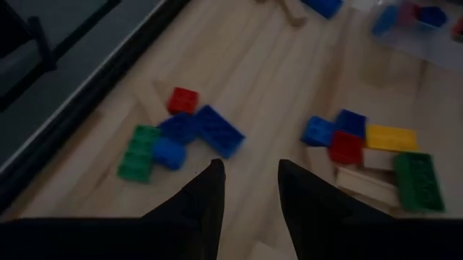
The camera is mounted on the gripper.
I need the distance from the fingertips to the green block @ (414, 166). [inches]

9.7

